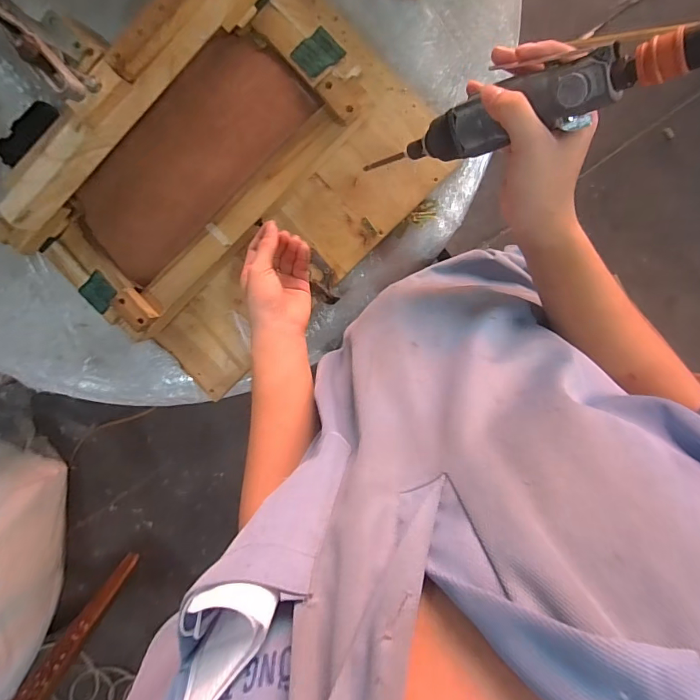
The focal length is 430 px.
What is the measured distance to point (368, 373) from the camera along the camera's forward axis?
1.085ft

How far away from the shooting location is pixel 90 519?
184.8cm

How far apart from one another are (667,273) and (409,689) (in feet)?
5.006

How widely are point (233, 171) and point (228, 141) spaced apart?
38 millimetres

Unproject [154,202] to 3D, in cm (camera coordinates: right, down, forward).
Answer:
(-26.4, -20.6, 59.6)

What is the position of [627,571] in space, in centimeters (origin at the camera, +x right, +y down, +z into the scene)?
(10.1, 7.9, 15.5)

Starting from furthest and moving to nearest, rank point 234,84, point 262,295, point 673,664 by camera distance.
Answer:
1. point 234,84
2. point 262,295
3. point 673,664

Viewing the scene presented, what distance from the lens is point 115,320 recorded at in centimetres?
65.4

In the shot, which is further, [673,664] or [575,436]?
[575,436]

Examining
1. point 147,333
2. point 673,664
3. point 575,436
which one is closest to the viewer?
point 673,664

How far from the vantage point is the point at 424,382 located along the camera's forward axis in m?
0.300

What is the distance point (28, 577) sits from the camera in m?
1.682

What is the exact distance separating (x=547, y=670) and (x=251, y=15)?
26.68 inches

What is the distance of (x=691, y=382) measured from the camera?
0.331 metres

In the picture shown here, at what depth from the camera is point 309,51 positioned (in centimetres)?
52.4

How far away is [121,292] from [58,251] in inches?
4.33

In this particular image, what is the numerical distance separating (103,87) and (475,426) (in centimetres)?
54.9

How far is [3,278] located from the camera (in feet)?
2.362

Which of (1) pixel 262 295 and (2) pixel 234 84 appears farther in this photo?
(2) pixel 234 84

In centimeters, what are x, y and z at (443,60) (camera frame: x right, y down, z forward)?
(13.3, -41.5, 55.7)

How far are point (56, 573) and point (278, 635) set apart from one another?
79.96 inches

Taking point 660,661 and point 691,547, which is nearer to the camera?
point 660,661

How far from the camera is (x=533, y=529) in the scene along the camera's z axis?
0.173 metres
